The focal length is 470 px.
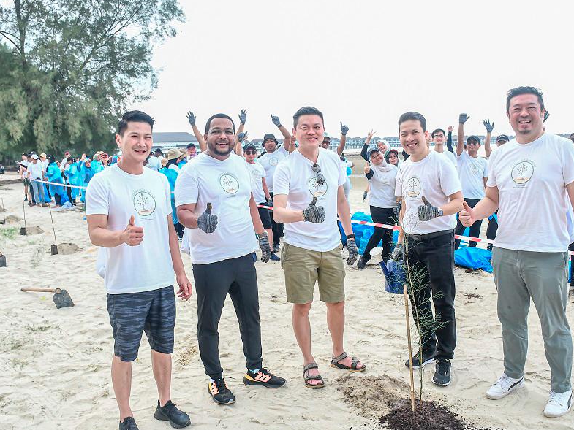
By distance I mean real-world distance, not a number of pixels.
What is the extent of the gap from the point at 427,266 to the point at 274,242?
198 inches

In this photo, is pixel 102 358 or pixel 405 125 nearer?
pixel 405 125

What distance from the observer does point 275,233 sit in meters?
8.69

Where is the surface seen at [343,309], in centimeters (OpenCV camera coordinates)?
(47, 79, 389)

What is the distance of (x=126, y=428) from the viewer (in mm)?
3100

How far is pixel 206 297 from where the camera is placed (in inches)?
138

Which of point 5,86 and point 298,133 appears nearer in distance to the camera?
point 298,133

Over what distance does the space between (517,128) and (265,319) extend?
3.42 m

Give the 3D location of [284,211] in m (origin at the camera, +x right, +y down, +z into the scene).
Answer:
(-0.02, -0.03, 3.50)

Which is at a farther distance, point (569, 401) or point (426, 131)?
point (426, 131)

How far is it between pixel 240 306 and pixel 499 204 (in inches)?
84.5

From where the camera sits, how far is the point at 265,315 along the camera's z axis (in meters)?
5.56

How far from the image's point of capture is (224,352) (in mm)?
4542

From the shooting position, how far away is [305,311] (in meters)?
3.76

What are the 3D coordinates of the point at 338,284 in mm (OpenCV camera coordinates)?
(421, 569, 3822)

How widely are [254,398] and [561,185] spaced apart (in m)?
2.73

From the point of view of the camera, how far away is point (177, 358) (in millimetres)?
4477

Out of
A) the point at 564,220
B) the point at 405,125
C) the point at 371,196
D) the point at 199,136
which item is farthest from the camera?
the point at 371,196

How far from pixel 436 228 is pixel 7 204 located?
61.2ft

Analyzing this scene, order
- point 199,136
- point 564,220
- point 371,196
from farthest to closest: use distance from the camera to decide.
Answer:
point 371,196 > point 199,136 > point 564,220

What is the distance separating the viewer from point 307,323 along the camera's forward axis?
382cm

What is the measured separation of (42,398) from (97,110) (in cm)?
2803

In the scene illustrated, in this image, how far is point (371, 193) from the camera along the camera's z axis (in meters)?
7.52
